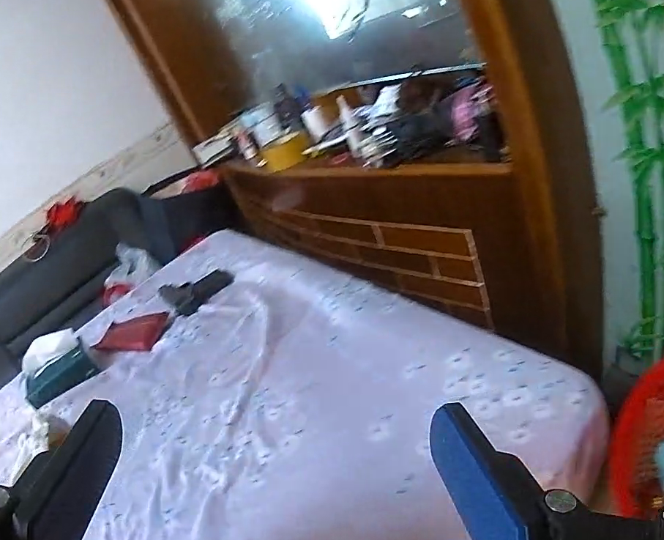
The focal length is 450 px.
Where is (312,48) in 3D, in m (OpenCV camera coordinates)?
(-0.032, -0.492, 0.917)

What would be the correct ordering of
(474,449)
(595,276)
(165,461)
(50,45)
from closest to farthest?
(474,449) < (165,461) < (595,276) < (50,45)

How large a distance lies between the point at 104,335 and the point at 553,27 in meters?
0.897

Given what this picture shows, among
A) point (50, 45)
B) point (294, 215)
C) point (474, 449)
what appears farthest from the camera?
point (50, 45)

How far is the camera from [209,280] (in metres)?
0.771

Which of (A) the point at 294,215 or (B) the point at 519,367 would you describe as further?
(A) the point at 294,215

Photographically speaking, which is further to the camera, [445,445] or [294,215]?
[294,215]

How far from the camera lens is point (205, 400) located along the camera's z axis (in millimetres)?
529

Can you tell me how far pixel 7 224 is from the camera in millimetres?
1554

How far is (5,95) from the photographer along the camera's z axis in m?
1.420

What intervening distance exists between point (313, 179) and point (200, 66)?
822mm

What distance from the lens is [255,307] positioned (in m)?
0.669

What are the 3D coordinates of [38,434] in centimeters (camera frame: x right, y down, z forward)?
(-39.2, 22.3, 48.5)

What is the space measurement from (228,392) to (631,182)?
0.616m

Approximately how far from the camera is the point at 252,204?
1.331 meters

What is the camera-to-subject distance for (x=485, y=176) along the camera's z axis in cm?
57.5

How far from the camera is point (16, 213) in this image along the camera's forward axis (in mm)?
1567

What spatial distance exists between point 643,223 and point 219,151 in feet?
3.626

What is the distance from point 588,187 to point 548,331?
0.230 meters

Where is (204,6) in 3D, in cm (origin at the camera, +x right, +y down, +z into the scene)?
(-35.7, -79.7, 114.5)

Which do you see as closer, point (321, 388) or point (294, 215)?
point (321, 388)

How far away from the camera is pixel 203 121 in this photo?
4.745 ft

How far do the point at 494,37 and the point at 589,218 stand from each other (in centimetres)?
31.5
